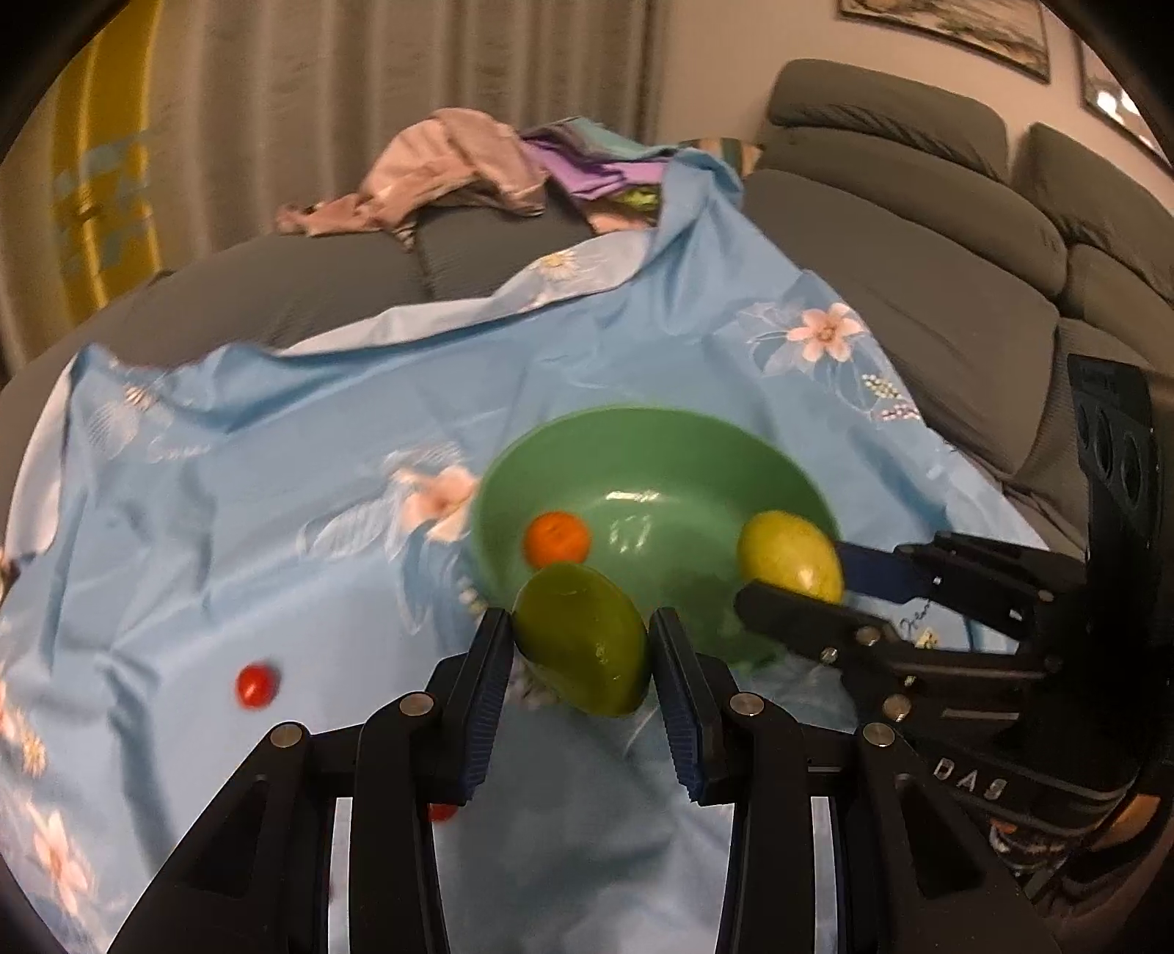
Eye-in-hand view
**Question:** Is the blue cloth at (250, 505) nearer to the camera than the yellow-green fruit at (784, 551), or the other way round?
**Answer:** Going with the yellow-green fruit.

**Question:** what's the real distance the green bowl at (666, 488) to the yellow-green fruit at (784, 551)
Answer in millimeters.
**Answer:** roughly 202 millimeters

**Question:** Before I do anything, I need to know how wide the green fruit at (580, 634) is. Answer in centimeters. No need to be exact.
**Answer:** Around 4 centimeters across.

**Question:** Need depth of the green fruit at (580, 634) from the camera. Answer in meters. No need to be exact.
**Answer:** About 0.10 meters from the camera.

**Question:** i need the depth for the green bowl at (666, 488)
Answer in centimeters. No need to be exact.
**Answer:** Close to 33 centimeters.

